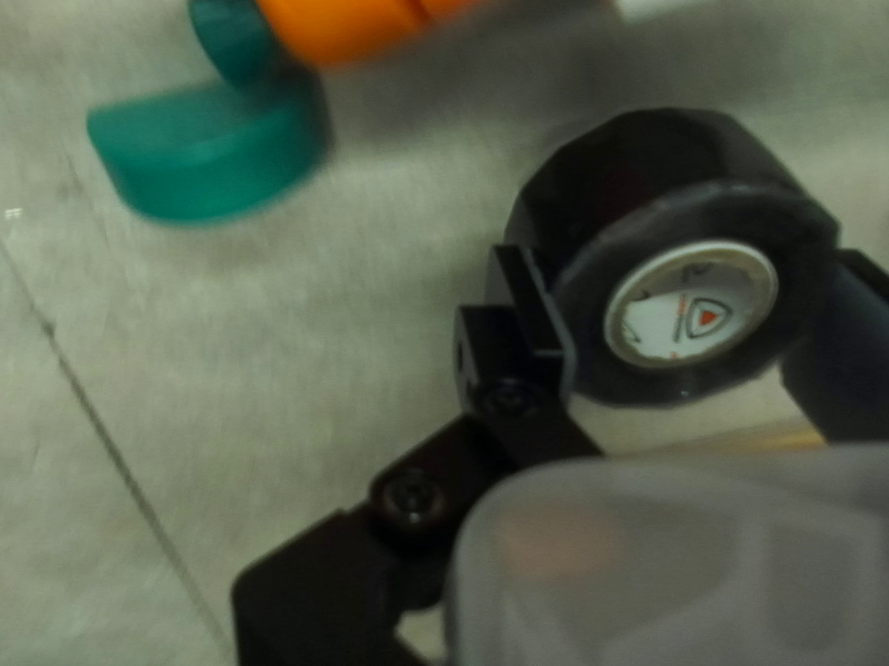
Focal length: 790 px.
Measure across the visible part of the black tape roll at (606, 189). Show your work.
Actual size ≈ 5.7 cm
Edge pixels: (619, 116), (740, 381)
Size in the image = √((740 − 619)² + (381 − 116)²) = 291 px
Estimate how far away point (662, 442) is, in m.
0.292
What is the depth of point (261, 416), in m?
0.259
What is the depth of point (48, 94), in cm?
17.3
